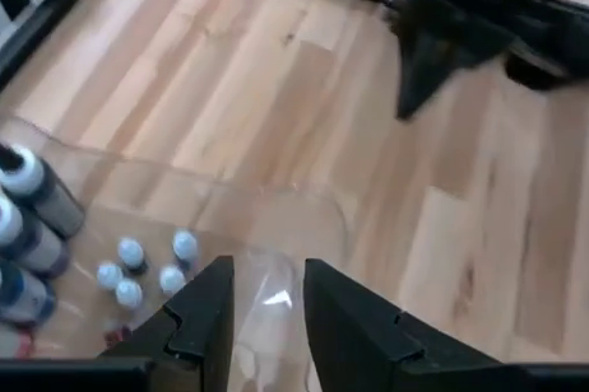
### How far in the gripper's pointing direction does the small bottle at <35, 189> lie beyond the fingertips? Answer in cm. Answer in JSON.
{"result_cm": 16.3}

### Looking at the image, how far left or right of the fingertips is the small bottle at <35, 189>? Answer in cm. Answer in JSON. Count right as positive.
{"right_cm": -14.5}

